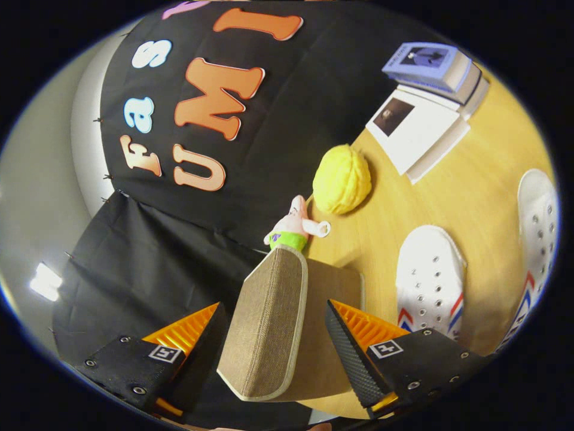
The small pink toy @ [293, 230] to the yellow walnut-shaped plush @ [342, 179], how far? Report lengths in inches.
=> approximately 9.7 inches
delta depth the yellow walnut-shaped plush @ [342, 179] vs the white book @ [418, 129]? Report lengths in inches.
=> approximately 4.7 inches
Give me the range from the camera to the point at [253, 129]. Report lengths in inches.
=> approximately 26.7 inches
